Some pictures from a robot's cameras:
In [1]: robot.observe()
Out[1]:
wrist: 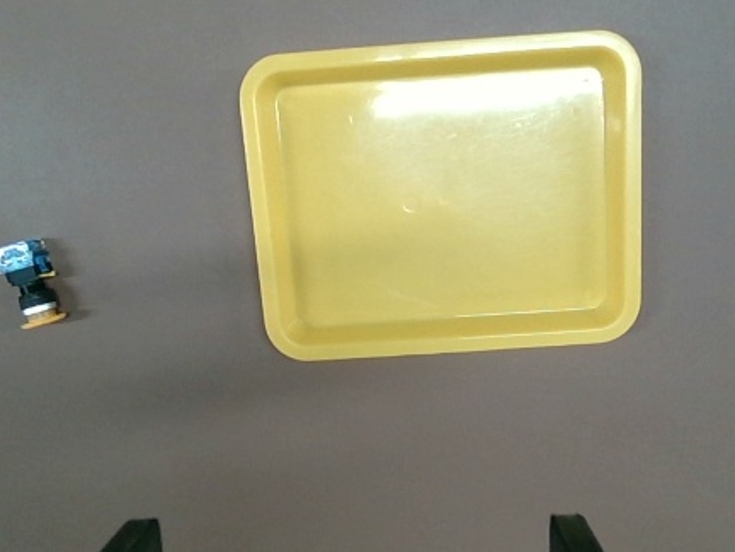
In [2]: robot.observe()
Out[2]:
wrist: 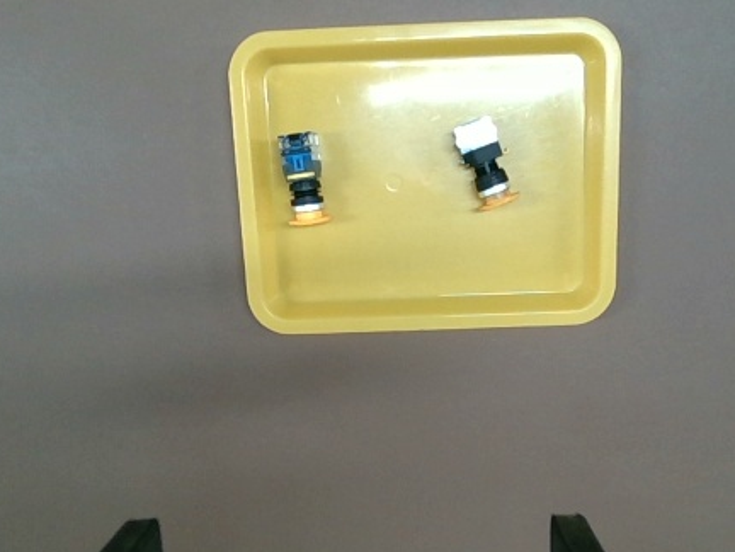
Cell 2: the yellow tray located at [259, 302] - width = 33 centimetres
